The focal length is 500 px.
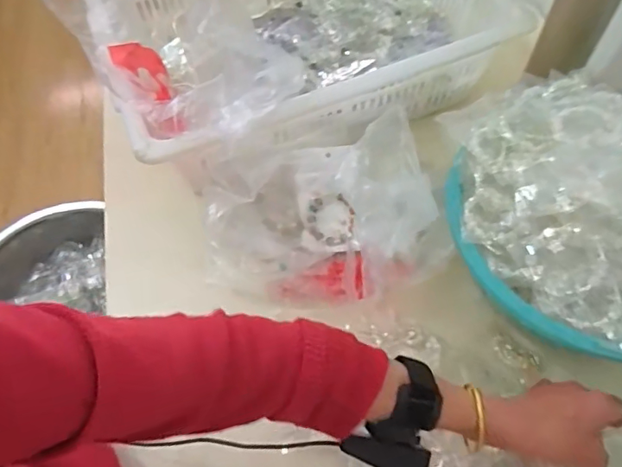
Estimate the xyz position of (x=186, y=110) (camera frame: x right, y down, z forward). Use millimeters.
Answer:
(-121, -120, 484)

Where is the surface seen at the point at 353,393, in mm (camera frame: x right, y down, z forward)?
(29, 109, 337)

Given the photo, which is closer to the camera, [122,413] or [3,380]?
[3,380]

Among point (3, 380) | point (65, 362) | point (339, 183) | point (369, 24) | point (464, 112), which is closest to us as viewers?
point (3, 380)

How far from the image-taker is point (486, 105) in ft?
1.720

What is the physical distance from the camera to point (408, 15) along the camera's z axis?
707mm

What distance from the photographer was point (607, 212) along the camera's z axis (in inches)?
16.61

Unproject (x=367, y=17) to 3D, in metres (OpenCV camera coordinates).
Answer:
(0.081, -0.305, 0.704)

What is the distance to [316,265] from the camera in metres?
0.546

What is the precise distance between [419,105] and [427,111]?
2.1 cm

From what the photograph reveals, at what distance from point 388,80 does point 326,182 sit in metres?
0.136

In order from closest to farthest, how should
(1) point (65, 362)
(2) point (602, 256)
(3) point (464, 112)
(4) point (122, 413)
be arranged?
1. (1) point (65, 362)
2. (4) point (122, 413)
3. (2) point (602, 256)
4. (3) point (464, 112)

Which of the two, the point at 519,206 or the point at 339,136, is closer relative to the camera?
the point at 519,206

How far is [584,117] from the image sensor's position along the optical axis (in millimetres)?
499

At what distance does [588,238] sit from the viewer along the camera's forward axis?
42.9cm

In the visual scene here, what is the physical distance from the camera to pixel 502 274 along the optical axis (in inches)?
17.66

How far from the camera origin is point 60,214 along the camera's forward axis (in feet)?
2.971

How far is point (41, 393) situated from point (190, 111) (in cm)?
31.7

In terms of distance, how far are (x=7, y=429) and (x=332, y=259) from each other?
0.380 meters

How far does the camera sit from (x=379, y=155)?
1.667ft

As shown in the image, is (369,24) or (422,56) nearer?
(422,56)

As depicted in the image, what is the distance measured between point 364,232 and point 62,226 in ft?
2.312

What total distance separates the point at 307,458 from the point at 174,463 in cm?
12.7
